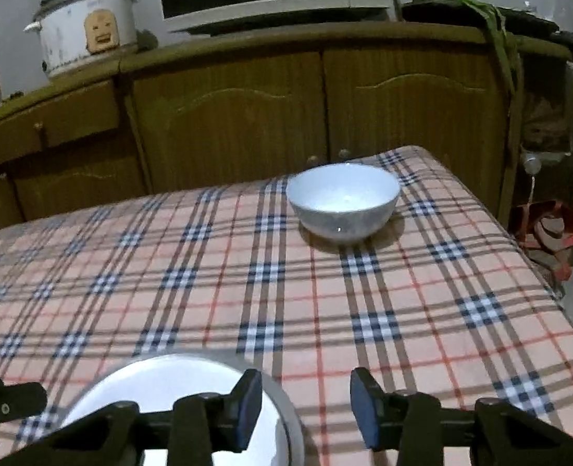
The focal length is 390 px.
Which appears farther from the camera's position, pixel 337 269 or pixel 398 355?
pixel 337 269

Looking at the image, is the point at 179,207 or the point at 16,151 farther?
the point at 16,151

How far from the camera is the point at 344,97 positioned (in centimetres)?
68.8

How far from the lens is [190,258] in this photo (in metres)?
0.462

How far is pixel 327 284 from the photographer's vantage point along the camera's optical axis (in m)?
0.386

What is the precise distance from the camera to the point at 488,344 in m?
0.280

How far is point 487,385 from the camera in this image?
24.7cm

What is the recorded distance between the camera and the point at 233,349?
1.053ft

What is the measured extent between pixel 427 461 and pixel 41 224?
0.762m

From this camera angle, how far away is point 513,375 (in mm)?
247

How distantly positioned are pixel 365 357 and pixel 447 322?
8.4cm

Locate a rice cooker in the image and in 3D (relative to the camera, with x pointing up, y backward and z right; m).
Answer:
(86,31), at (0.509, -0.769, -0.487)

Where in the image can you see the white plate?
(167,388)

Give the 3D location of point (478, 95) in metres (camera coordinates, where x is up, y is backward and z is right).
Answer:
(0.280, -0.658, 0.367)

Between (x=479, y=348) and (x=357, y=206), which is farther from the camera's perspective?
(x=357, y=206)

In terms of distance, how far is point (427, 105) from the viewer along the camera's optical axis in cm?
68.0

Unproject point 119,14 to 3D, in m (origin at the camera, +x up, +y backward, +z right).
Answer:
(0.574, -0.817, -0.427)

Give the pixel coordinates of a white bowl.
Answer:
(344, 200)

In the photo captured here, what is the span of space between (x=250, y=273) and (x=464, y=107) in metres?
0.545

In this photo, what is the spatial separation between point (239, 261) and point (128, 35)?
790 mm
